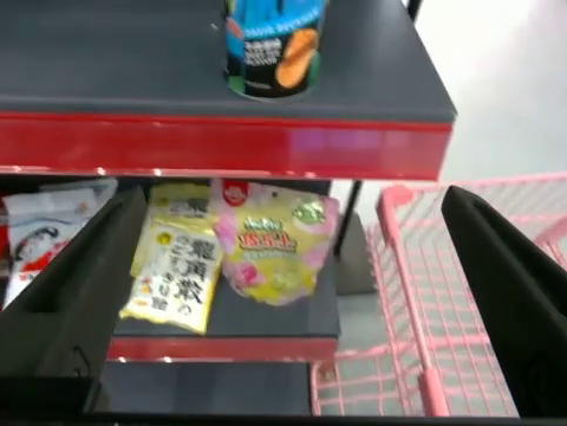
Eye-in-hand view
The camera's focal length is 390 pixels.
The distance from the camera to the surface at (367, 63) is 0.285 meters.
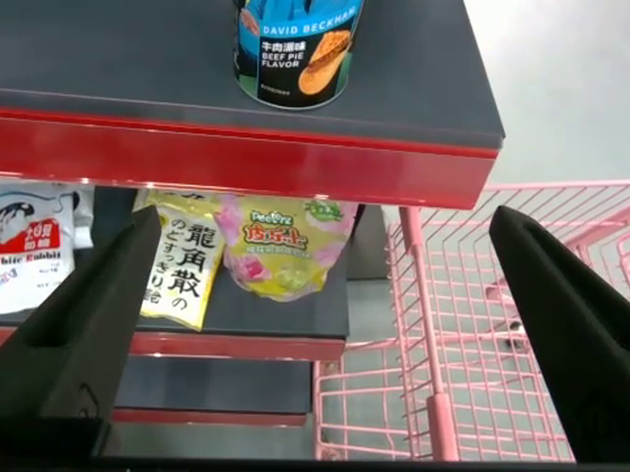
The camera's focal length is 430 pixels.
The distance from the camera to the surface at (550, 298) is 0.101 meters.
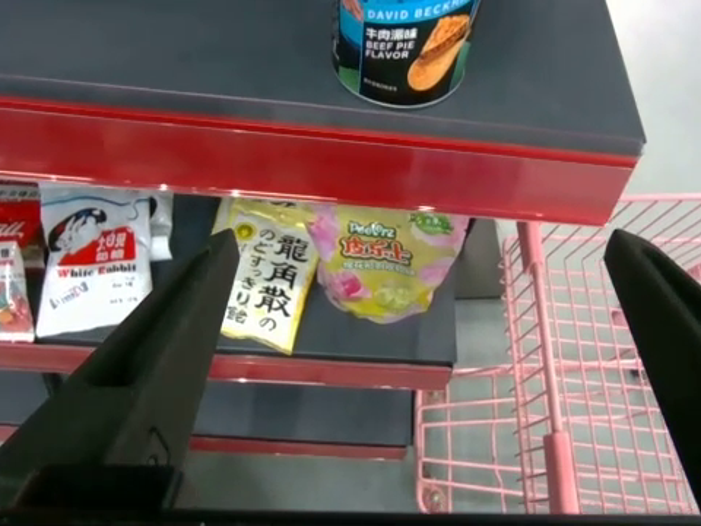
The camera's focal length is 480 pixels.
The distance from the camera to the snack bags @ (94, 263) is 0.604 meters.
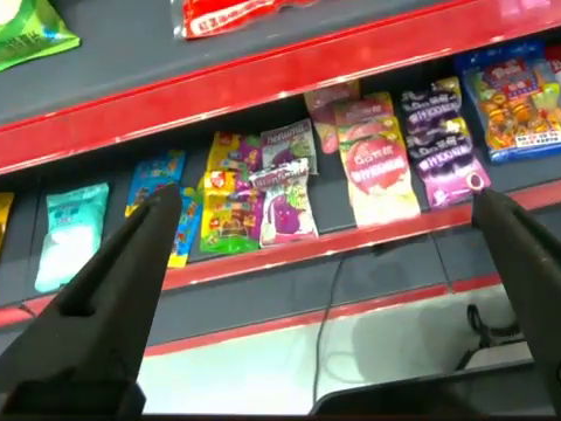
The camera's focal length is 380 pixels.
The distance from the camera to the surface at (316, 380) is 0.984 meters.
